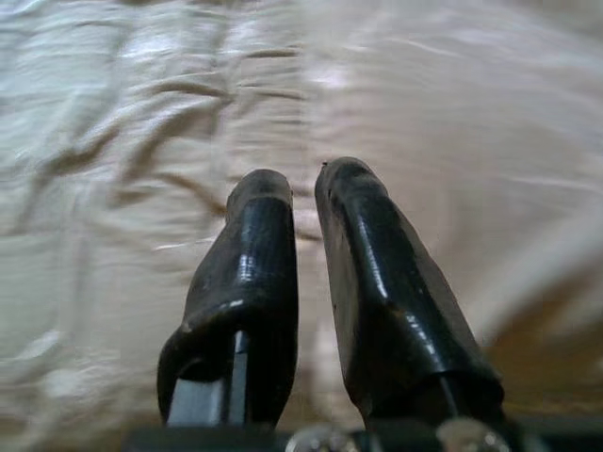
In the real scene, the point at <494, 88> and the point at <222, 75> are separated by 327 millimetres, point to point.
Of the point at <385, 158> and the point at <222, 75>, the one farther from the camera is the point at <222, 75>.
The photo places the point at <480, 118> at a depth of 255 millimetres.
